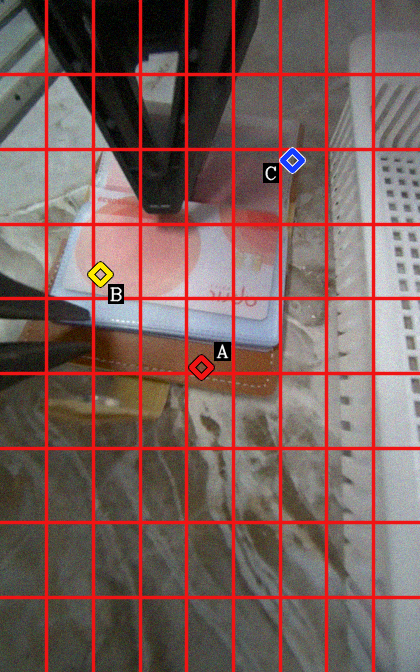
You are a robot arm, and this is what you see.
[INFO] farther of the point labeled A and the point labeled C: The point labeled C.
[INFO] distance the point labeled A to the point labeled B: 2 inches.
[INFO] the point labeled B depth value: 4 inches.
